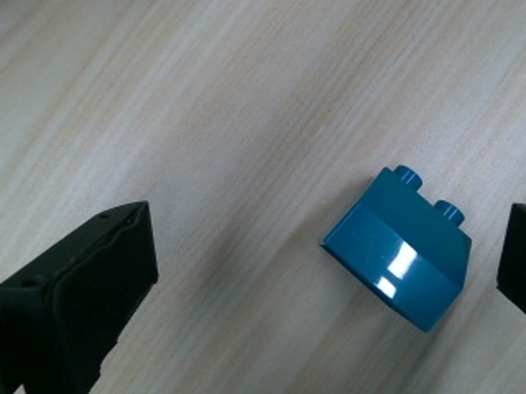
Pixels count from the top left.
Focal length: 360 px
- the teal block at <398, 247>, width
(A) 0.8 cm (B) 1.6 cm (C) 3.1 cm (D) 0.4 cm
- C
